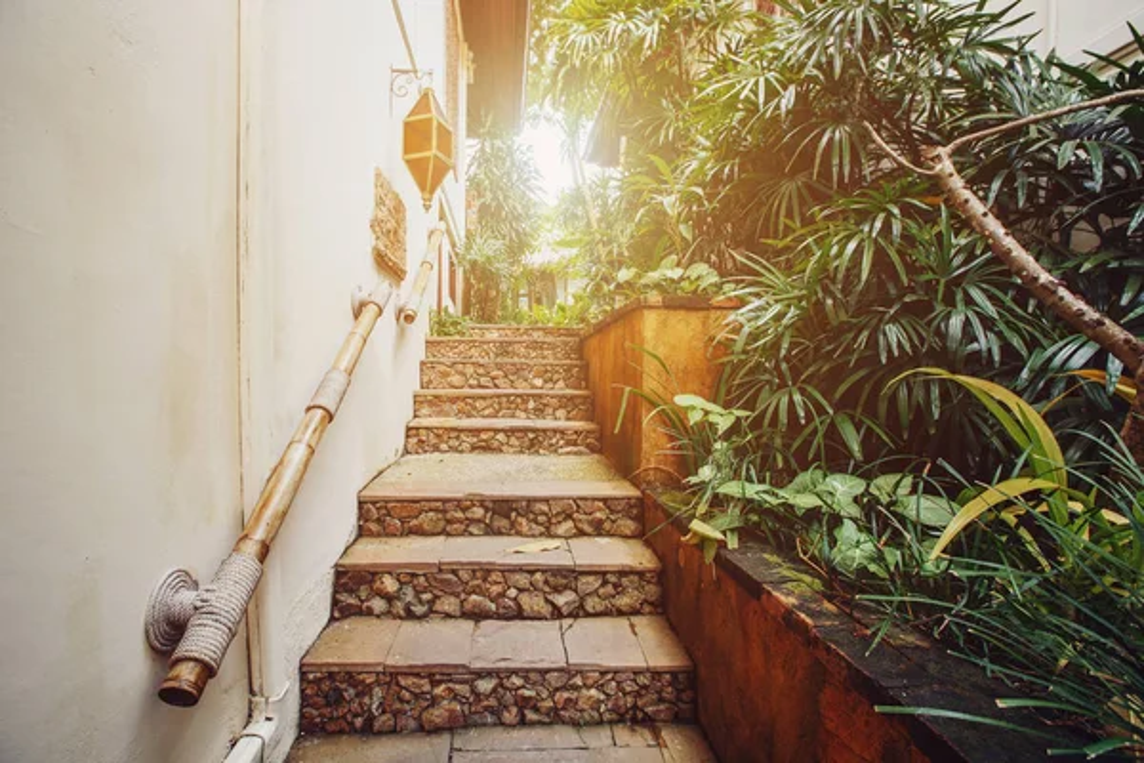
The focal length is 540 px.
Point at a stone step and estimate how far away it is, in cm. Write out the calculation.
Position in the image: (492, 674)
Opposite edges: (302, 678), (691, 670)
Span in the image = √((691 - 302)² + (678 - 670)²) = 389 px
Real span ≈ 109.4 cm
Distance from the camera = focal length × real span / span in the image = 540 × 109.4 / 389 = 151.9 cm
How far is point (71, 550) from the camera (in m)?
0.90
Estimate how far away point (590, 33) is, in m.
3.25
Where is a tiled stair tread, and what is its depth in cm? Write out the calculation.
Position in the image: (496, 645)
Opposite edges: (302, 660), (679, 645)
Span in the image = √((679 - 302)² + (660 - 645)²) = 377 px
Real span ≈ 111.3 cm
Distance from the camera = focal length × real span / span in the image = 540 × 111.3 / 377 = 159.4 cm
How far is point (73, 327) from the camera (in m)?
0.90
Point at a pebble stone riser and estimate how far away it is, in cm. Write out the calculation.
Position in the image: (489, 701)
Opposite edges: (302, 704), (691, 697)
Span in the image = √((691 - 302)² + (704 - 697)²) = 389 px
Real span ≈ 108.4 cm
Distance from the camera = focal length × real span / span in the image = 540 × 108.4 / 389 = 150.5 cm
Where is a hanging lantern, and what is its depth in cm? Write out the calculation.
Position in the image: (428, 145)
Opposite edges: (426, 88), (428, 210)
Span in the image = √((428 - 426)² + (210 - 88)²) = 122 px
Real span ≈ 57.1 cm
Distance from the camera = focal length × real span / span in the image = 540 × 57.1 / 122 = 252.7 cm
